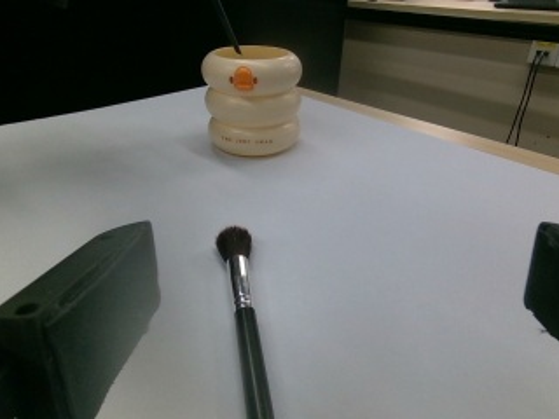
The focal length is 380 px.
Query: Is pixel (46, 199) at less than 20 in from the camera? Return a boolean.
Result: true
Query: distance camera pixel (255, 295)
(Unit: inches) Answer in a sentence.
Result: I'd say 9.2 in.
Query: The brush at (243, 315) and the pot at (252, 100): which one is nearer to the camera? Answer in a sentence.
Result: It's the brush.
